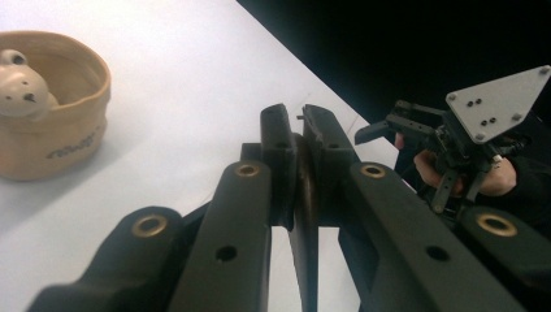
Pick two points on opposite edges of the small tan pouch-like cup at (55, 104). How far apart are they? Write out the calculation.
True size ≈ 10.0 cm
Edges: (55, 34), (55, 173)
Size in pixels = 173 − 34 = 139 px
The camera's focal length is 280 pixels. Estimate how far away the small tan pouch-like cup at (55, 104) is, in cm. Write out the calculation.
Distance = focal length × true size / size in pixels = 280 × 10.0 / 139 = 20.1 cm
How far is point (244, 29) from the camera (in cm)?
48.7
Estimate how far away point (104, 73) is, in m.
0.205
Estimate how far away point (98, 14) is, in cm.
32.9
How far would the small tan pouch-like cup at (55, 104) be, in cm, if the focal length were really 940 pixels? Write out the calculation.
Distance = focal length × true size / size in pixels = 940 × 10.0 / 139 = 67.6 cm
